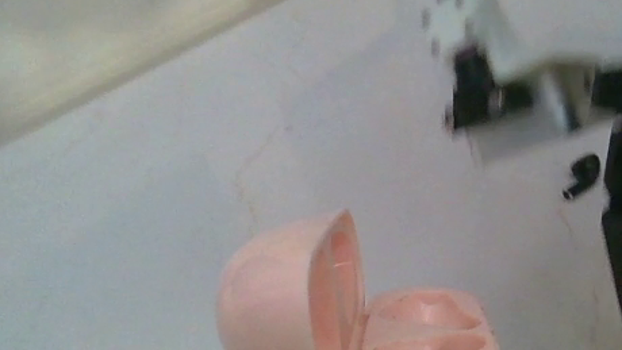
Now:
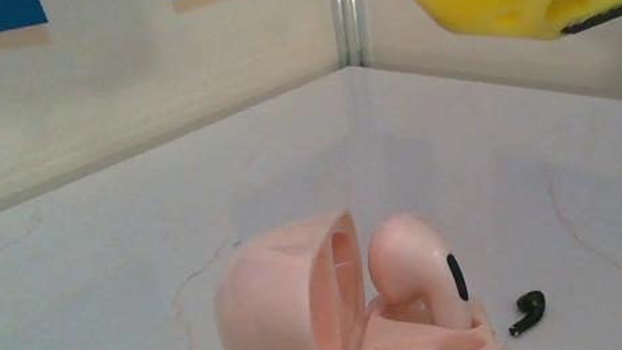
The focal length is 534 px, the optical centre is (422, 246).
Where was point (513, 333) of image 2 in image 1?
[567, 198]
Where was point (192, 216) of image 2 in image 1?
[243, 107]
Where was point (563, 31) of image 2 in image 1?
moved
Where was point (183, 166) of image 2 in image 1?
[230, 60]
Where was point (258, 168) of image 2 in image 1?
[304, 56]
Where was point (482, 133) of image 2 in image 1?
[533, 5]
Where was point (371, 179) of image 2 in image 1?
[418, 59]
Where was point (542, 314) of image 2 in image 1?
[598, 179]
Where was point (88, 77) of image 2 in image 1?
out of view
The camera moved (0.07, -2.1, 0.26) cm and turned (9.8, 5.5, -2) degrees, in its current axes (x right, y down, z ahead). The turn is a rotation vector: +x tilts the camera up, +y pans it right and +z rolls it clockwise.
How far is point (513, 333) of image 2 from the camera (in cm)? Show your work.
Same point in image 1: (567, 198)
Lens distortion: small
Without the rotation = (567, 198) rotated by (-9.8, -5.5, 2) degrees = (513, 294)
Disparity in y = 294 - 333 = -39 px
Pixels from centre = 294 - 246 = 48 px
Depth = (focal length * move down - pixels from centre * move ahead) / disparity = (534 * (-2.1) - 48 * 0.26) / (-39) = (-1121.4 - 12.48) / (-39) = -1133.88 / (-39) = 29.1 cm
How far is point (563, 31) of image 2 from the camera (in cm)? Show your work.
Same point in image 1: it moved, so can't triangulate
Estimated depth ~ 11.2 cm
